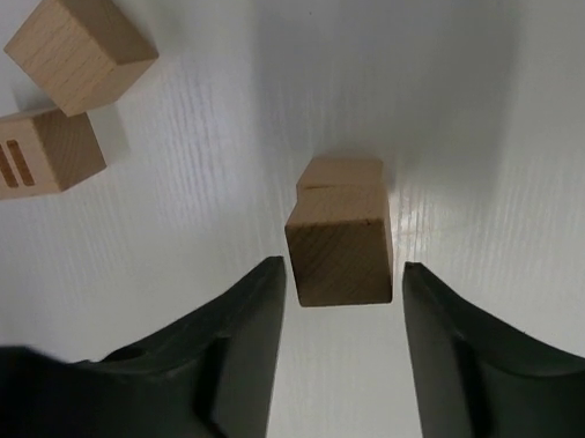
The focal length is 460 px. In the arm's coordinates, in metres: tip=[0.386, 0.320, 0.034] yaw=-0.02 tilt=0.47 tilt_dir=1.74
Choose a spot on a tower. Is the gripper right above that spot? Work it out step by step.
Tower: at (340, 243)
Where the gripper would land: (339, 274)
Gap right in the image ≈ 0.001 m
Gap up in the image ≈ 0.017 m
Image right, in the arm's axes = (cos(yaw), sin(yaw)) = (cos(-0.02), sin(-0.02)) = (1.000, -0.020)
Image up, in the arm's axes = (-sin(yaw), cos(yaw)) = (0.020, 1.000)
Move = gap right · image right + gap up · image up = 0.001 · (1.000, -0.020) + 0.017 · (0.020, 1.000) = (0.001, 0.017) m
Goal = tip + move = (0.386, 0.320) + (0.001, 0.017) = (0.387, 0.337) m
Length of the move = √(0.001² + 0.017²) = 0.017 m
Lined up (within 0.02 m)? 0.017 < 0.02, so yes
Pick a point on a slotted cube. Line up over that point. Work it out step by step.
Slotted cube: at (34, 154)
Where the gripper would land: (339, 274)
Gap right in the image ≈ -0.118 m
Gap up in the image ≈ 0.032 m
Image right, in the arm's axes = (cos(yaw), sin(yaw)) = (cos(-0.02), sin(-0.02)) = (1.000, -0.020)
Image up, in the arm's axes = (-sin(yaw), cos(yaw)) = (0.020, 1.000)
Move = gap right · image right + gap up · image up = -0.118 · (1.000, -0.020) + 0.032 · (0.020, 1.000) = (-0.117, 0.034) m
Goal = tip + move = (0.386, 0.320) + (-0.117, 0.034) = (0.269, 0.354) m
Length of the move = √((-0.117)² + 0.034²) = 0.122 m
Already lined up (within 0.02 m)? 0.122 ≥ 0.02, so no
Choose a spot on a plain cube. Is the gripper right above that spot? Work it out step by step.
Plain cube: at (81, 36)
Where the gripper would land: (339, 274)
Gap right in the image ≈ -0.087 m
Gap up in the image ≈ 0.072 m
Image right, in the arm's axes = (cos(yaw), sin(yaw)) = (cos(-0.02), sin(-0.02)) = (1.000, -0.020)
Image up, in the arm's axes = (-sin(yaw), cos(yaw)) = (0.020, 1.000)
Move = gap right · image right + gap up · image up = -0.087 · (1.000, -0.020) + 0.072 · (0.020, 1.000) = (-0.086, 0.074) m
Goal = tip + move = (0.386, 0.320) + (-0.086, 0.074) = (0.300, 0.394) m
Length of the move = √((-0.086)² + 0.074²) = 0.113 m
Lined up (within 0.02 m)? 0.113 ≥ 0.02, so no
